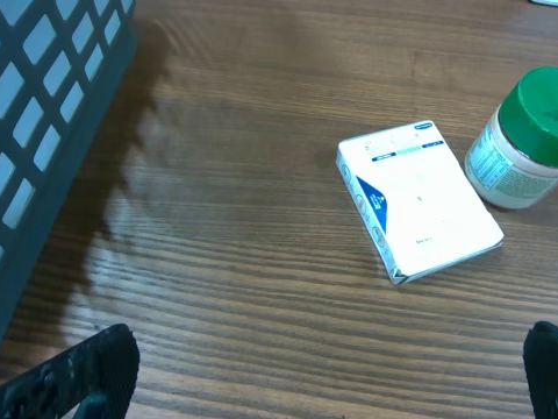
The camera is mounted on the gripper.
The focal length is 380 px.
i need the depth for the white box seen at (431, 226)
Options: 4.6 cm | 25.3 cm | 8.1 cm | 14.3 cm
25.3 cm
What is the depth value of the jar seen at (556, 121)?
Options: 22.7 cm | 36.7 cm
22.7 cm
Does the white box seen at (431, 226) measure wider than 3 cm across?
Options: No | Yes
Yes
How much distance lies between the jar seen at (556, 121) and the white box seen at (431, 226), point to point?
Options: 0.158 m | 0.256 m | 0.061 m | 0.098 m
0.098 m
